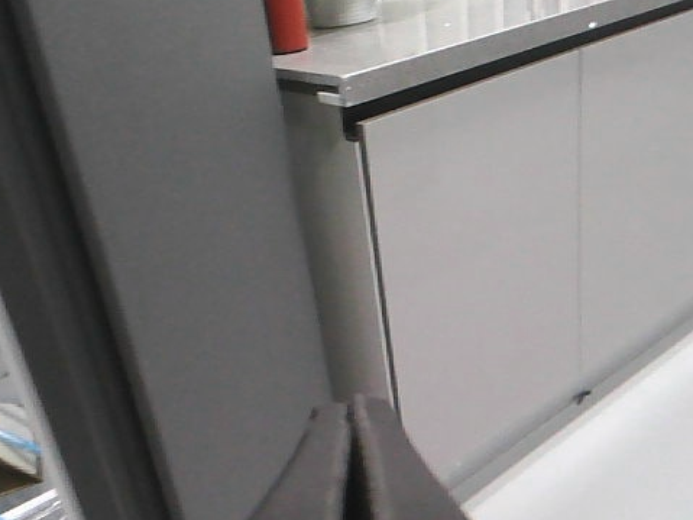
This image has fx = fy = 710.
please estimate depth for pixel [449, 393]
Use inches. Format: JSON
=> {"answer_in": 48.8}
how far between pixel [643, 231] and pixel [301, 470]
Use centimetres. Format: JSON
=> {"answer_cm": 157.8}
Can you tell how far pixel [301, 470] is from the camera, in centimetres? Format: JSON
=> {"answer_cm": 9.0}
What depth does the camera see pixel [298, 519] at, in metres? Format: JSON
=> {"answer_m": 0.078}
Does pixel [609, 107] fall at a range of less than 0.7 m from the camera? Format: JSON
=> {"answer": false}
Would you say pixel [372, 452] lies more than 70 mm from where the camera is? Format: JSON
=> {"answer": true}
